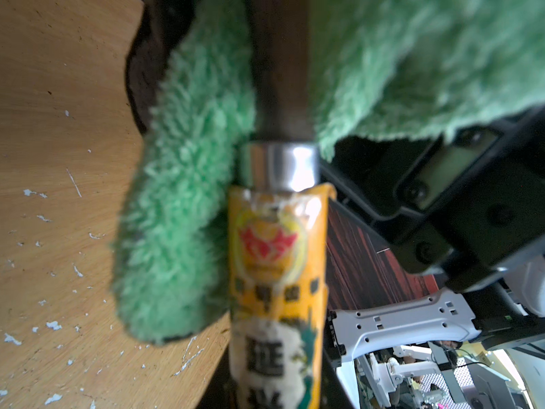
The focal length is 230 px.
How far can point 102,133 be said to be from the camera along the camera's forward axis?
0.300 meters

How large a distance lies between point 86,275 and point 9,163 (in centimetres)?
11.5

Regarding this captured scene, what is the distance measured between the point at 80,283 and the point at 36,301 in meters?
0.033

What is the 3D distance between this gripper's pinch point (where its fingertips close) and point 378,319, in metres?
0.311

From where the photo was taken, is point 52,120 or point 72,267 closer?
point 72,267

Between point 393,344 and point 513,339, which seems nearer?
point 513,339

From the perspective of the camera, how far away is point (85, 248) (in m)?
0.231

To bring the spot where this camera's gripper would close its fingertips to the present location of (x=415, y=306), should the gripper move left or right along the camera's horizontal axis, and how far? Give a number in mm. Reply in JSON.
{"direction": "right", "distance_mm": 204}

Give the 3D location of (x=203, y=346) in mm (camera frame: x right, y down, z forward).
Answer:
(-95, 185, 315)

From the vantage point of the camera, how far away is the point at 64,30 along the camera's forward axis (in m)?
0.311

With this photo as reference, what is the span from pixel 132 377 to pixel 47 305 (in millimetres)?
101

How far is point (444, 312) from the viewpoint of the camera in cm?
31.1

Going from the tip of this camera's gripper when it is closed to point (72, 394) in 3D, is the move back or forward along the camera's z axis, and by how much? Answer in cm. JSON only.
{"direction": "forward", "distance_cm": 8.6}

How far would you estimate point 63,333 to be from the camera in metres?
0.190

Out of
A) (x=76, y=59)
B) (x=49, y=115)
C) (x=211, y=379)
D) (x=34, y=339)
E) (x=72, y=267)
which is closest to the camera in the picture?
(x=211, y=379)

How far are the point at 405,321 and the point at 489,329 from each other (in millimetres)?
92

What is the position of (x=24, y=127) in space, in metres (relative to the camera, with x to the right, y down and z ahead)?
(-0.245, -0.071, 0.224)

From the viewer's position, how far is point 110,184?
0.929 ft

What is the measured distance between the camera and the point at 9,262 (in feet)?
0.587

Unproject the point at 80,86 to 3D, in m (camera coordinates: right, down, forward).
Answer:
(-0.252, -0.146, 0.299)

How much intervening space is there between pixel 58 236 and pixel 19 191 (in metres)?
0.048

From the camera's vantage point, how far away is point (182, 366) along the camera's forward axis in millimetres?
275

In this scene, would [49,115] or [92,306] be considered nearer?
[92,306]

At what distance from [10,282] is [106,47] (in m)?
0.360

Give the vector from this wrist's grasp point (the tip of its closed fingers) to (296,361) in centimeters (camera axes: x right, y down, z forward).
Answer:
(0.6, -1.9, -4.4)

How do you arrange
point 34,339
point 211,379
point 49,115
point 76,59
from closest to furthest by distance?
1. point 211,379
2. point 34,339
3. point 49,115
4. point 76,59

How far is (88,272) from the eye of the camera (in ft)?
0.737
